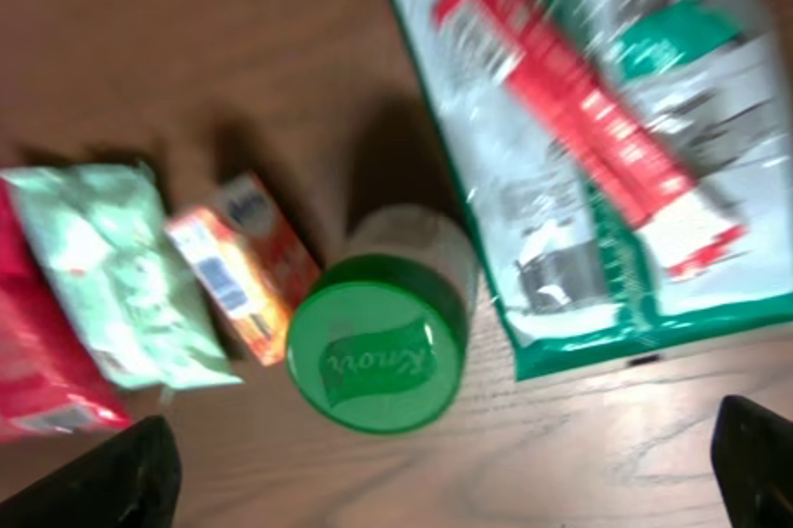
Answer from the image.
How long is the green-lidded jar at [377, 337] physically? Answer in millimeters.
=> 96 millimeters
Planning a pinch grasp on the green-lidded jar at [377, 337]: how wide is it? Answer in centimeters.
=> 5.9 centimeters
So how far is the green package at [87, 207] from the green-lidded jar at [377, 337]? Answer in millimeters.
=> 165 millimeters
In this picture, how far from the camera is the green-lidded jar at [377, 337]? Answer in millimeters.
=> 197 millimeters
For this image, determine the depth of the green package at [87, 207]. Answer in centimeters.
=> 26.3 centimeters
